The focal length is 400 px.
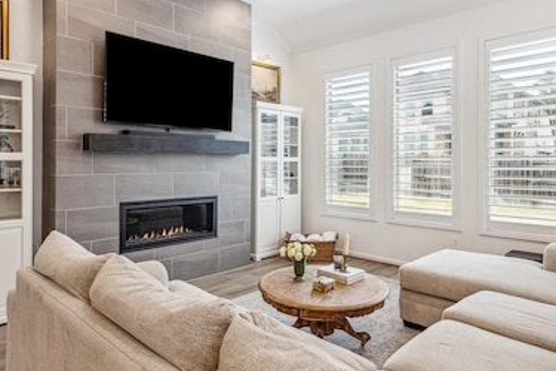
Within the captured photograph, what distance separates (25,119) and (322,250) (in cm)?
332

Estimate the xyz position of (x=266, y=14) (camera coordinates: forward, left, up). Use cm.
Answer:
(504, 14, 226)

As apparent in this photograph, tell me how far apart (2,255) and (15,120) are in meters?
1.07

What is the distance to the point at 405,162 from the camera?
4618 mm

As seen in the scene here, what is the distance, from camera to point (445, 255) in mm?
3118

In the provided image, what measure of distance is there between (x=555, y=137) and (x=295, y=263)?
2714 mm

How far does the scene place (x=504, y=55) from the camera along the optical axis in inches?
147

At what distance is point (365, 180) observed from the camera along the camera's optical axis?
5.05 meters

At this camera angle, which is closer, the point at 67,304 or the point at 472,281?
the point at 67,304

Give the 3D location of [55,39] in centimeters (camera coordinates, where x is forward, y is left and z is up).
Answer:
(333, 185, 124)

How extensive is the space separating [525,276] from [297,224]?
336 centimetres

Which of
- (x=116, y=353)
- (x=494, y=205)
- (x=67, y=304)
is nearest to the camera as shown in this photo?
(x=116, y=353)

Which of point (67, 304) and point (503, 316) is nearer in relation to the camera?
point (67, 304)

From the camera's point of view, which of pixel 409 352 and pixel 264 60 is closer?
pixel 409 352

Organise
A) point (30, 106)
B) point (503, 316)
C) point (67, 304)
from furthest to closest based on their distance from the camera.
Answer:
1. point (30, 106)
2. point (503, 316)
3. point (67, 304)

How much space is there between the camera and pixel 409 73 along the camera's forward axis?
4.50 meters

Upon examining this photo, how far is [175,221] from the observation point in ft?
14.2

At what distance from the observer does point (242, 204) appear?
4805mm

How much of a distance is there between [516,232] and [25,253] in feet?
14.2

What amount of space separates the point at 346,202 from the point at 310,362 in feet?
14.6

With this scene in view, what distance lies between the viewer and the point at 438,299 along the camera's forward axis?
279 cm

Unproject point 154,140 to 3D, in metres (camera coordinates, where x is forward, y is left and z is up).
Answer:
(3.86, 1.17, 0.45)

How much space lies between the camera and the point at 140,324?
119 centimetres
